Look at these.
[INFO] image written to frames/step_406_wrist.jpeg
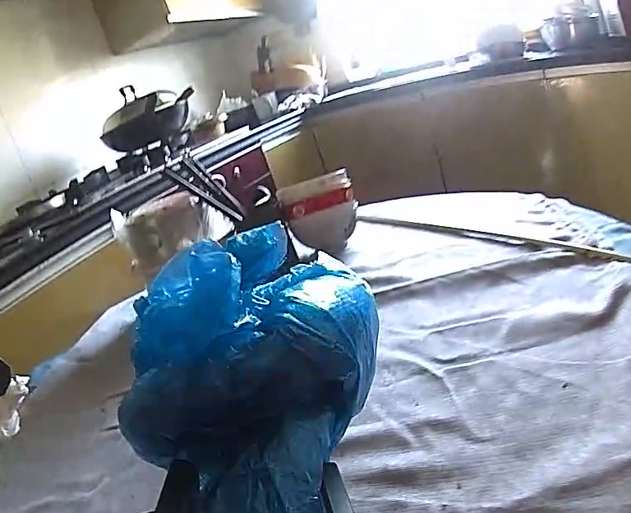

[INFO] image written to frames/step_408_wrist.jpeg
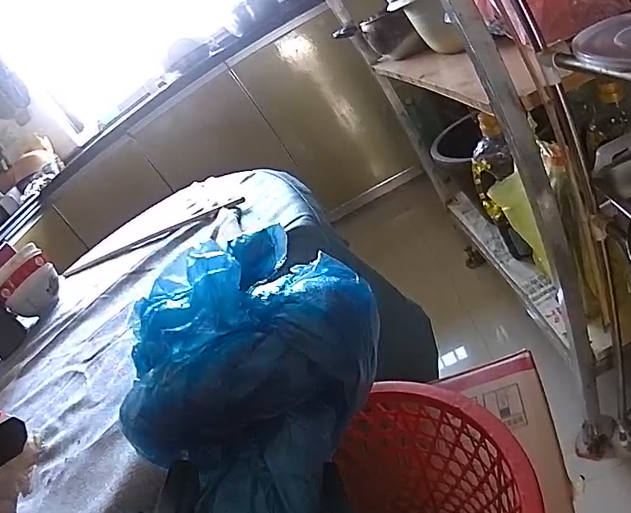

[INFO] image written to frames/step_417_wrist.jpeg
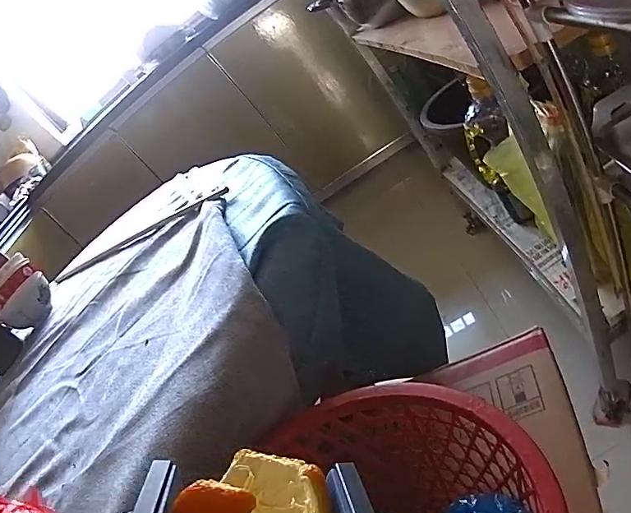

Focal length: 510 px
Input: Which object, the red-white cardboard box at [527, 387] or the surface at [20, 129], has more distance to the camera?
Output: the surface at [20, 129]
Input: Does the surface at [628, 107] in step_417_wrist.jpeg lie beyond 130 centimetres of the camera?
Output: no
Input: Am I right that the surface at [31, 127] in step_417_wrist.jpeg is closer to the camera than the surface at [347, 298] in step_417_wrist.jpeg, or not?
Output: no
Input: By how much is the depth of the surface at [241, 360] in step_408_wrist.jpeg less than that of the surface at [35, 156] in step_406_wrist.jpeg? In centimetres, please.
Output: 131 centimetres
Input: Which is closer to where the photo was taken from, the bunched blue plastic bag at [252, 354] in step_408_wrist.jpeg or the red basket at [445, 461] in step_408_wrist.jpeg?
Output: the bunched blue plastic bag
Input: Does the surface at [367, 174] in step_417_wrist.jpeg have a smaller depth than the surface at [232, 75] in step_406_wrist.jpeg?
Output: yes
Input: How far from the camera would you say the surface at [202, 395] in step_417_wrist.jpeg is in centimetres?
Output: about 31 centimetres
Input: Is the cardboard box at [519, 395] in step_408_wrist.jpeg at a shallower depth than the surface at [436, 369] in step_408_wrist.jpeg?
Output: yes
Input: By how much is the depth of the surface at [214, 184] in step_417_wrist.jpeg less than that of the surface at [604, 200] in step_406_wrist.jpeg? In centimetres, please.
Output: 82 centimetres
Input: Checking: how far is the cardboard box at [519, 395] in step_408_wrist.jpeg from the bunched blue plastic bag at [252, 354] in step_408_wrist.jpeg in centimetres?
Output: about 38 centimetres
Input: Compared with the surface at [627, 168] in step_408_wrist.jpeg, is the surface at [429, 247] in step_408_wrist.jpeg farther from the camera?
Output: yes
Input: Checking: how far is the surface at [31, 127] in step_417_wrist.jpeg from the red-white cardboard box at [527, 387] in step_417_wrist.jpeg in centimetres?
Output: about 239 centimetres
